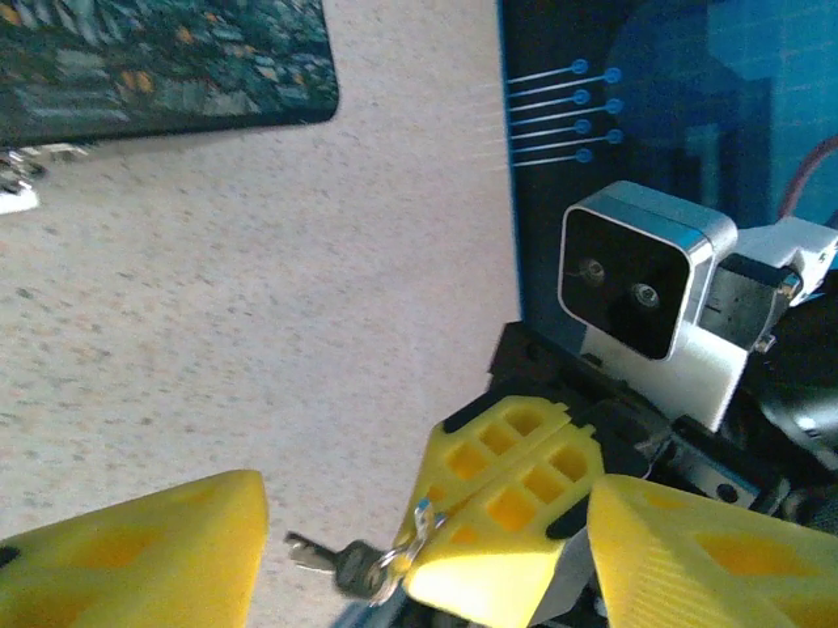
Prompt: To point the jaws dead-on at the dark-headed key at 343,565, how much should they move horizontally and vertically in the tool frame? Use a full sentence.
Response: The sideways and vertical offset from the gripper's axis to the dark-headed key at 343,565 is 0.8 in left and 1.8 in down.

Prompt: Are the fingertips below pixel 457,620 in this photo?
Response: No.

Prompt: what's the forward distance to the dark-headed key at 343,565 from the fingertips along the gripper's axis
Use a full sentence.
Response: The approach depth from the fingertips to the dark-headed key at 343,565 is about 0.8 in.

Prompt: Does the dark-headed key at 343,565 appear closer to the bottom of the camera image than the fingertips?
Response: Yes.

